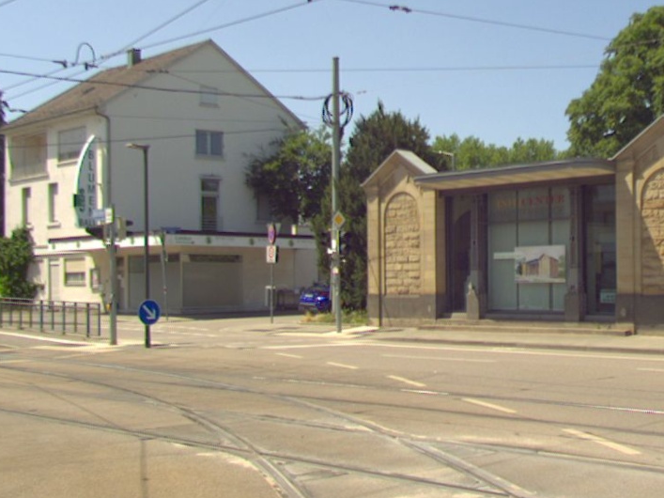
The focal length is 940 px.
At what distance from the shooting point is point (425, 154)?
32.5 m

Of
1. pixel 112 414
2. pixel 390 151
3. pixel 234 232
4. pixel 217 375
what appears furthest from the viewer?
pixel 234 232

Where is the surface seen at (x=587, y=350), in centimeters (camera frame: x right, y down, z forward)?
(514, 200, 1837)

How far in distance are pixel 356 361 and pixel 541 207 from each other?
1166cm

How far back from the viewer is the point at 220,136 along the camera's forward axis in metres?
55.0

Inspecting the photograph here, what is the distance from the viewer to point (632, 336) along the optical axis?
21379 mm

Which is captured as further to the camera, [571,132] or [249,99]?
[249,99]

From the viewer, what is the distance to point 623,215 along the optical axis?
2873cm

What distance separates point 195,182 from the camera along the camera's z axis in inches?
1976

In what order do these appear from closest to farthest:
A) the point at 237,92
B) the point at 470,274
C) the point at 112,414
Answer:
the point at 112,414, the point at 470,274, the point at 237,92

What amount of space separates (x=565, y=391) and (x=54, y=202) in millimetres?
44295

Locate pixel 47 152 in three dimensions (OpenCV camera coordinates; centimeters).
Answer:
(-1496, -493, 5212)

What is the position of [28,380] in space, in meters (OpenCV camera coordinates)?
(-4.60, 1.96, 14.99)

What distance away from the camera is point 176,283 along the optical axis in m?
43.4

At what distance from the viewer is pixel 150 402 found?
1143 centimetres

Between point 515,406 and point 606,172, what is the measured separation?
1534 centimetres

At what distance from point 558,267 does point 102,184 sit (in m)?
28.6

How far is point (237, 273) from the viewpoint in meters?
45.3

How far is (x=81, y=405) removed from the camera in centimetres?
1132

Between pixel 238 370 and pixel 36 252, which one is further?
pixel 36 252

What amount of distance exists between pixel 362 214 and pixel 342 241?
4.61 m

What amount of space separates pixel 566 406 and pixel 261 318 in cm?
2790

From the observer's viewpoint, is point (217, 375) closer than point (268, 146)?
Yes
